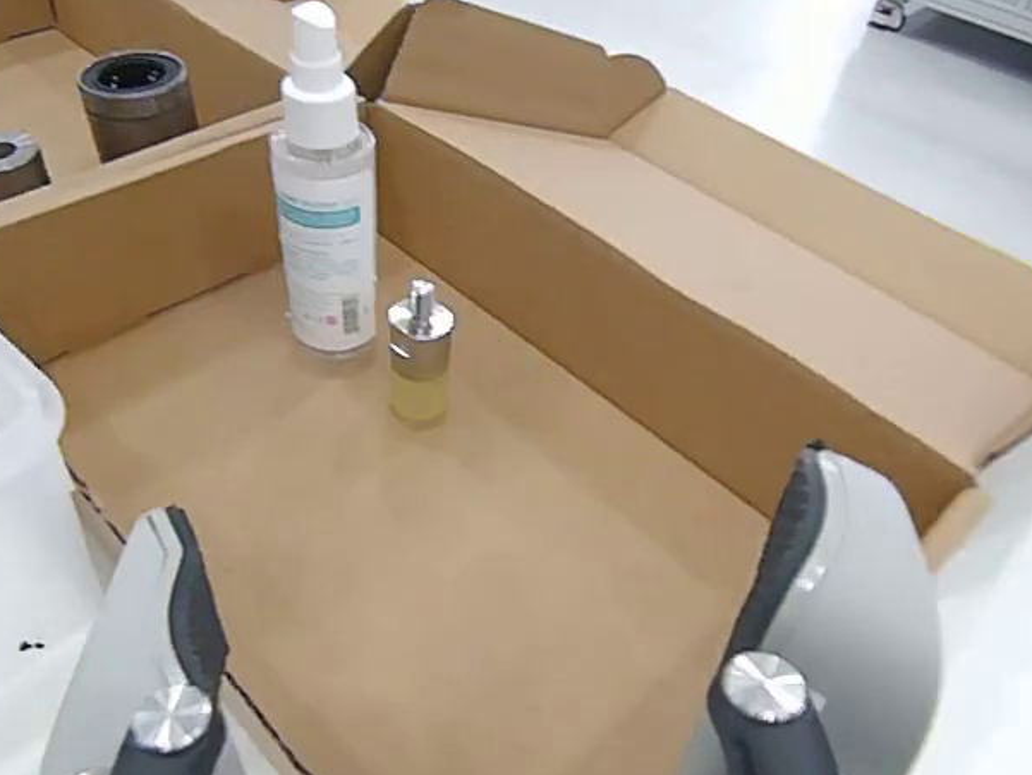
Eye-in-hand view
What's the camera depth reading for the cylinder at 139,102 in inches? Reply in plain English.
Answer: About 14.8 inches.
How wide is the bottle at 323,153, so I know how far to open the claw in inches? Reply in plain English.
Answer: roughly 1.5 inches
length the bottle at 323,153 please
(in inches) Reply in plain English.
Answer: Estimated 5.5 inches.
